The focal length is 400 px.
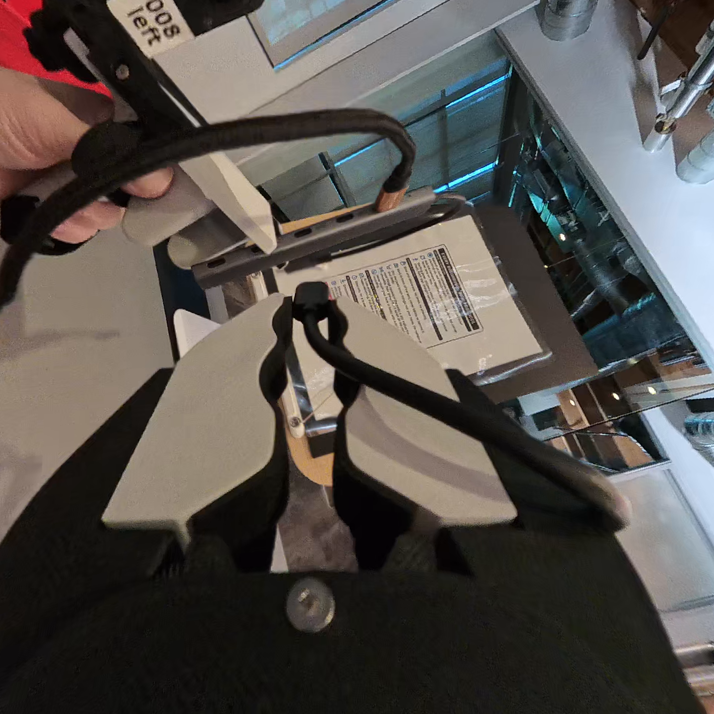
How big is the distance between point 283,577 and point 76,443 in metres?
0.364

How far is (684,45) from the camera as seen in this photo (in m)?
2.677

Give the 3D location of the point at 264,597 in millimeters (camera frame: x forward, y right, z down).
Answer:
(53, -12, 30)

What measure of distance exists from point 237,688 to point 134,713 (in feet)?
0.034

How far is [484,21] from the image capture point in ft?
9.403

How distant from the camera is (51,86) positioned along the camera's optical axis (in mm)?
162

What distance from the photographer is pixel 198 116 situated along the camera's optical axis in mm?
237

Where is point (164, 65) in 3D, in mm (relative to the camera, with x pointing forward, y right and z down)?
(2594, -1381, -2095)

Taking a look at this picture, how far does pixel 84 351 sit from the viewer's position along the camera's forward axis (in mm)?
369

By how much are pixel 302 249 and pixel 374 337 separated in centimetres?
9.6

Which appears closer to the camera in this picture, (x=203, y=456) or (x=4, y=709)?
(x=4, y=709)

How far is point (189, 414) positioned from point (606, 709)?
2.86 inches

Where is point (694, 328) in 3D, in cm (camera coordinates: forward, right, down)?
(248.8, 187.6, -18.2)

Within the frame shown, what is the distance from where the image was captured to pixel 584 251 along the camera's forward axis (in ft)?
13.721

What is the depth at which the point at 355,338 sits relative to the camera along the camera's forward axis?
0.348 ft

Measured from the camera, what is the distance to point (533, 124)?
3772 mm

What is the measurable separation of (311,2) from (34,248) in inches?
140.05

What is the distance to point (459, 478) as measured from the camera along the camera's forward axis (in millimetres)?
74
